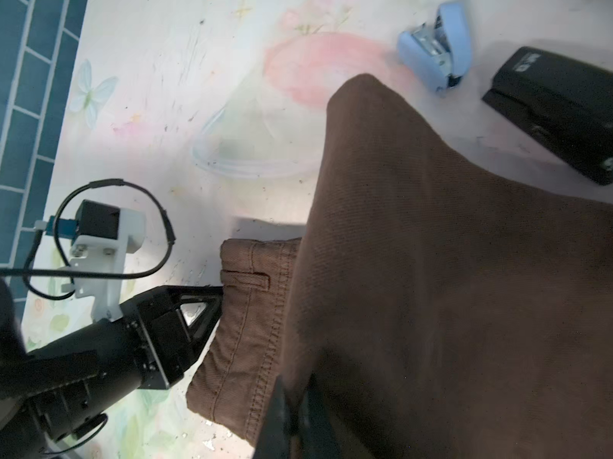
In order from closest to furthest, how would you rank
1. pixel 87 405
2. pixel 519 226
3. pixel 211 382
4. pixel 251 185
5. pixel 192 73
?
pixel 87 405, pixel 519 226, pixel 211 382, pixel 251 185, pixel 192 73

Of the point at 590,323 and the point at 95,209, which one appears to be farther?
the point at 95,209

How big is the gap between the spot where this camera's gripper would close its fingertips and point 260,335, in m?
0.15

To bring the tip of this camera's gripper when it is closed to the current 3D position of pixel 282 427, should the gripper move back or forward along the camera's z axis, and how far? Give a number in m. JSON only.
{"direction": "back", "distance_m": 0.026}

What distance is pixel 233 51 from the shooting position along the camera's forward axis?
317 millimetres

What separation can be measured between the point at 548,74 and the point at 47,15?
2.121 feet

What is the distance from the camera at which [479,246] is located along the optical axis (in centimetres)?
18.1

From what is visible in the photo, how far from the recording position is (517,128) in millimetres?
216

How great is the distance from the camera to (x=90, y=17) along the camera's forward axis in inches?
17.10

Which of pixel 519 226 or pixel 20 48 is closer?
pixel 519 226

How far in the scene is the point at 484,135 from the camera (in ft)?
0.73

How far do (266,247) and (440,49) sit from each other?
212 mm

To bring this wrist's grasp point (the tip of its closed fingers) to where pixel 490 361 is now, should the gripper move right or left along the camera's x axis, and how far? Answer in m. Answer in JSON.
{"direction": "right", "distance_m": 0.125}

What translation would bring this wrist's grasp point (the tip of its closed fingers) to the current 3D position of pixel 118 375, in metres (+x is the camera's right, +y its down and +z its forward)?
(-0.117, 0.036, 0.067)

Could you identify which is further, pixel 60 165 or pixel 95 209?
pixel 60 165

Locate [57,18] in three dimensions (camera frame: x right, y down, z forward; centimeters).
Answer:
(-40.6, -32.1, 40.7)

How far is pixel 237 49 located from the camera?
316 millimetres

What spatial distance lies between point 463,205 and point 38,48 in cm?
62.5

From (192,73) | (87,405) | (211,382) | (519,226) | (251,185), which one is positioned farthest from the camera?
(192,73)

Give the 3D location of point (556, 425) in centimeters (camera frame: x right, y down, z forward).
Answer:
(14.8, 11.0, 15.9)

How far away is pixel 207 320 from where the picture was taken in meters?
0.23

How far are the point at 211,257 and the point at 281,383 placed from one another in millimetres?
239

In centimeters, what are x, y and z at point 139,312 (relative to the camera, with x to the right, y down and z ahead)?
(-11.5, 5.4, 16.9)

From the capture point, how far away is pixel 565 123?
0.18 m

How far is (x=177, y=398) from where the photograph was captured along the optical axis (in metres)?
0.29

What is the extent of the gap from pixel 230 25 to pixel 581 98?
1.128 ft

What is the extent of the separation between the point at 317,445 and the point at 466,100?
0.857ft
